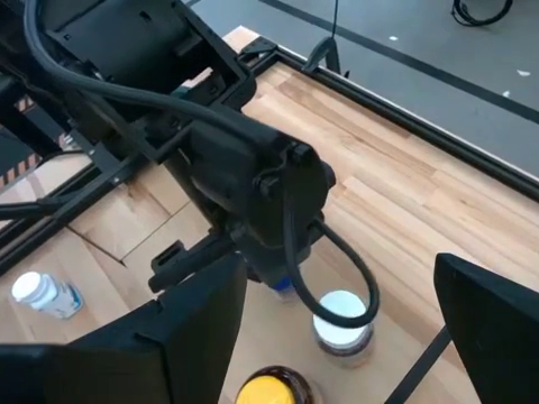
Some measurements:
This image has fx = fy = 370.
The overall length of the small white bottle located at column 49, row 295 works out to nine centimetres.
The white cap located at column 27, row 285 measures four centimetres across.
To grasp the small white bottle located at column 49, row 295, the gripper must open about four centimetres.
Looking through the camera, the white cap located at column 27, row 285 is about forty-nine centimetres away.
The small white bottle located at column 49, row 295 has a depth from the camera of fifty-one centimetres.
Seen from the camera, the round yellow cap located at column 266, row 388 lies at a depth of twenty-nine centimetres.
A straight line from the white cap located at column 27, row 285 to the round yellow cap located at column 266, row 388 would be forty-one centimetres long.
